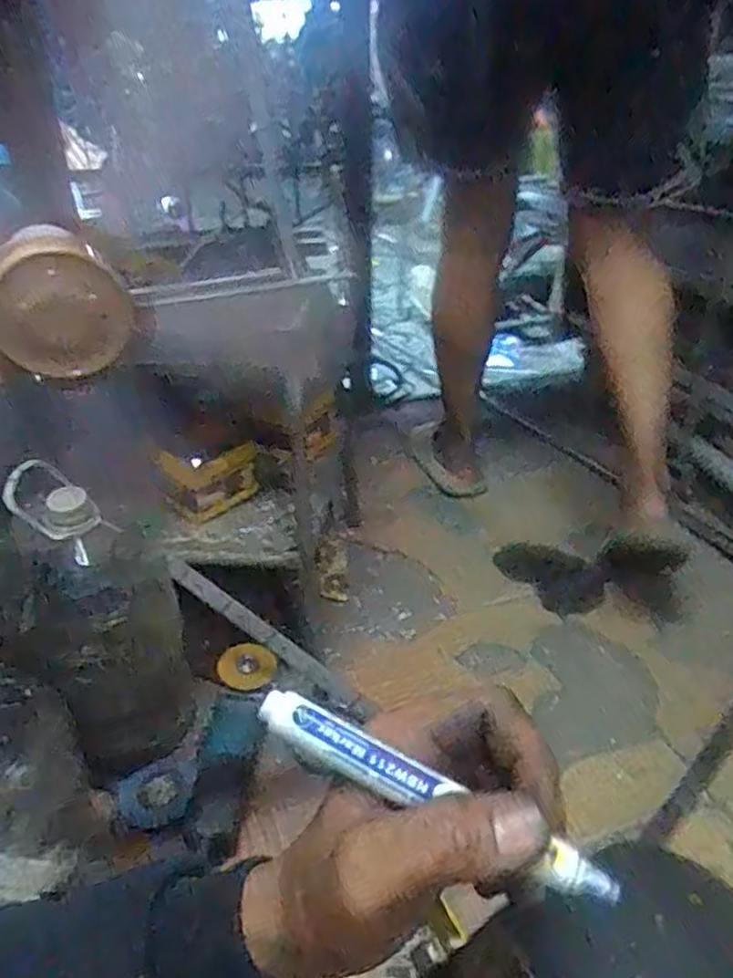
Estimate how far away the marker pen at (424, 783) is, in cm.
23.0
